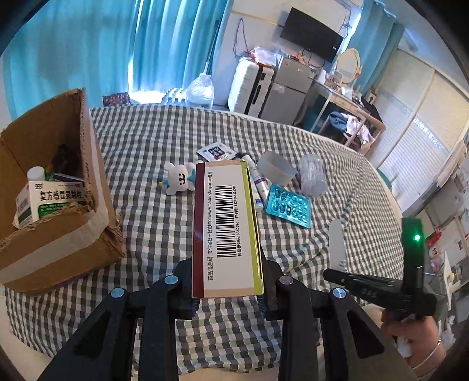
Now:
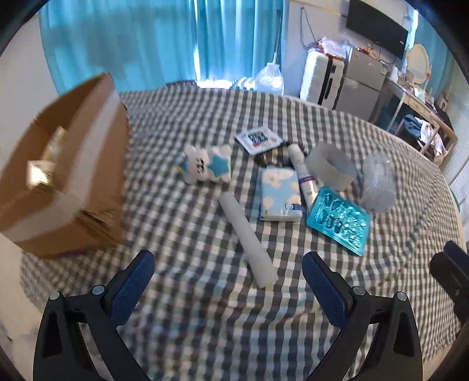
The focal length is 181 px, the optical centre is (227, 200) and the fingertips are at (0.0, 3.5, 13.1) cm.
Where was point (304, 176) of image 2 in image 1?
[257, 178]
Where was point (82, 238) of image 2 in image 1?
[96, 258]
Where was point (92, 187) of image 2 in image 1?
[106, 203]
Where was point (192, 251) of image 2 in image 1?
[190, 248]
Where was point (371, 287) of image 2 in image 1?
[323, 247]
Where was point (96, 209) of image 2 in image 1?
[113, 224]
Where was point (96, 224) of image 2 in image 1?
[110, 240]
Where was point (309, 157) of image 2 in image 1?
[258, 164]
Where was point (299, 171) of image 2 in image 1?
[253, 176]
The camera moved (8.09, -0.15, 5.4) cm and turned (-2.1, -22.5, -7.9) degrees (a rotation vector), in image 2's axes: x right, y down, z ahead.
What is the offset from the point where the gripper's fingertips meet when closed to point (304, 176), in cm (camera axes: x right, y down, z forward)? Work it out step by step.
Same point in image 1: (257, 178)
Lens distortion: too large to triangulate
Depth by eye ≈ 23.6 cm
Right of the camera ≈ 10.8 cm
Down from the camera ≈ -3.4 cm
From the fingertips = (right, down, depth) - fingertips = (10.8, -3.4, 23.6) - (0.0, 3.5, 13.1) = (10.8, -6.9, 10.5) cm
Between the fingers? no
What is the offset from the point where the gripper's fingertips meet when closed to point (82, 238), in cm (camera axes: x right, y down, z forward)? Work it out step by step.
Same point in image 1: (96, 258)
Lens distortion: too large to triangulate
Depth by eye ≈ 14.9 cm
Right of the camera ≈ -16.1 cm
Down from the camera ≈ 4.2 cm
From the fingertips = (right, down, depth) - fingertips = (-16.1, 4.2, 14.9) - (0.0, 3.5, 13.1) = (-16.1, 0.7, 1.8) cm
Between the fingers? no
